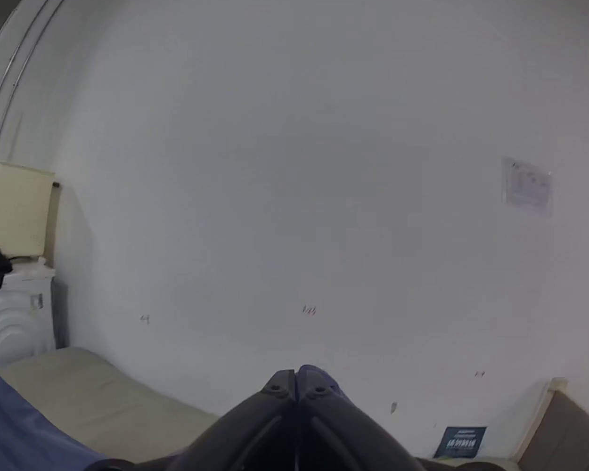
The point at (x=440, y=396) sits 0.684 meters from the camera.
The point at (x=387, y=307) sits 0.747 meters from the camera.
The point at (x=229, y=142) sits 0.889 meters from the camera.
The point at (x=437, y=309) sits 0.713 meters from the camera.
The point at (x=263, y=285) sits 0.831 meters from the camera.
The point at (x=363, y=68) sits 0.800 meters from the camera.
